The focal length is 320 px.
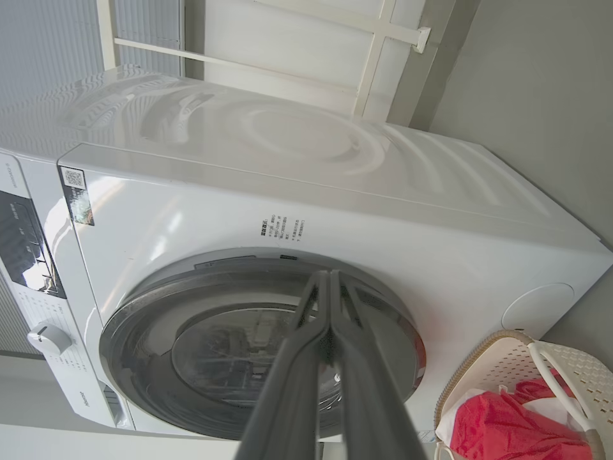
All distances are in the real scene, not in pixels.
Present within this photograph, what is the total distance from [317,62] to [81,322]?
968 millimetres

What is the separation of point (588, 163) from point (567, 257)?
203 millimetres

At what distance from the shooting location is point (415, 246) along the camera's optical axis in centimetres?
37.4

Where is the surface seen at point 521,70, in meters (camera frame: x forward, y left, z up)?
(0.640, -0.466, 0.346)

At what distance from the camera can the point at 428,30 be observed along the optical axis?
0.911 meters

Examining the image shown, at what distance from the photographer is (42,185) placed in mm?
332

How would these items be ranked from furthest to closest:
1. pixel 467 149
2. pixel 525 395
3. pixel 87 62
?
1. pixel 87 62
2. pixel 467 149
3. pixel 525 395

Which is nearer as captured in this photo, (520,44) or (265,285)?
(265,285)

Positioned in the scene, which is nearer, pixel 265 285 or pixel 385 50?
pixel 265 285

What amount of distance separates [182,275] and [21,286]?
0.258 meters

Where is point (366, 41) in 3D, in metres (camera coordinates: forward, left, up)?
(0.990, -0.196, 0.613)

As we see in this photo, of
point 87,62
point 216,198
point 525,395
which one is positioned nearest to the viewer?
point 216,198

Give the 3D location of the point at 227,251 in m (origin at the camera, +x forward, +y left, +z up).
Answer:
(0.373, 0.094, -0.026)

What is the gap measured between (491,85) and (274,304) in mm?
745

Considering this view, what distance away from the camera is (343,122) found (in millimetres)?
612

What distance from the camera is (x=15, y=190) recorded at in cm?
33.8

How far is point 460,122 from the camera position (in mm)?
841

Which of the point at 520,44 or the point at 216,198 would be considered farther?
the point at 520,44

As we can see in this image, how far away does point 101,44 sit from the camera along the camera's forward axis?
93.0 centimetres

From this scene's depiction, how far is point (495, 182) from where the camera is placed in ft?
1.606

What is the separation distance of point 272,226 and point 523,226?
32.2cm

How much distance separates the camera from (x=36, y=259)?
391mm

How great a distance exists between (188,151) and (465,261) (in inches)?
14.66
